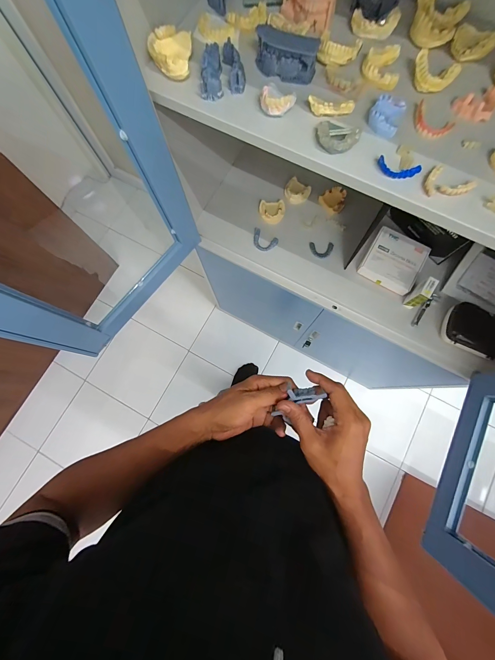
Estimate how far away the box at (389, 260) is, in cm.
75.9
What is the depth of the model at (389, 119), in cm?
39.8
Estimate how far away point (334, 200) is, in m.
0.796
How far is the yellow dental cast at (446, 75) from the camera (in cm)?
40.3
